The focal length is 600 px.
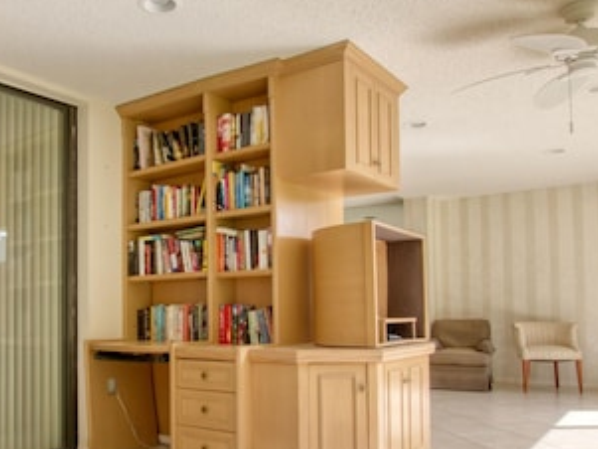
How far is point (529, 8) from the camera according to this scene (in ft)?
11.5

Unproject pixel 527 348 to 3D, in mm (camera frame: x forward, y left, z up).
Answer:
(7761, -2718, -1551)

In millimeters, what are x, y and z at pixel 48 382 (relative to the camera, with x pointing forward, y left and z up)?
(3841, 1737, -1095)

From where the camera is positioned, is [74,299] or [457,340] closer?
[74,299]

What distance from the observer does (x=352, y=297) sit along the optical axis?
3556mm

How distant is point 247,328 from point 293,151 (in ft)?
3.75

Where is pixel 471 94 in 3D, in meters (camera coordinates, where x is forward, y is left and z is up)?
(4.76, -1.21, 0.93)

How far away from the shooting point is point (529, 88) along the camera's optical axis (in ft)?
15.5

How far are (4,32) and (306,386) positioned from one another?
2.58 meters

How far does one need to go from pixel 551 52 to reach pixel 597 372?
5841 millimetres

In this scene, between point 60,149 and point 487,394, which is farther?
point 487,394

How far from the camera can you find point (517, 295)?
855 cm

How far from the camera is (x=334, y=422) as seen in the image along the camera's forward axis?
3315 mm

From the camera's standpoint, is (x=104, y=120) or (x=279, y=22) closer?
(x=279, y=22)

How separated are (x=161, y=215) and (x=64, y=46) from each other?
1320 mm

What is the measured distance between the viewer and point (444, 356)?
7.69 meters

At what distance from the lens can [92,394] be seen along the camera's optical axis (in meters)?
3.91

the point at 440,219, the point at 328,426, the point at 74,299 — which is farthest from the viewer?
the point at 440,219

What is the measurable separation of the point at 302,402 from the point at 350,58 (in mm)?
2030

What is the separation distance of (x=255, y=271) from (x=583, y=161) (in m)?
4.81

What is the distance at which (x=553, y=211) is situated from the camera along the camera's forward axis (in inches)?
332

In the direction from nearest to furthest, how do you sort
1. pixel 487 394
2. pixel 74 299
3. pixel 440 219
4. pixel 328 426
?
pixel 328 426 → pixel 74 299 → pixel 487 394 → pixel 440 219

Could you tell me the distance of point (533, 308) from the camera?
844cm
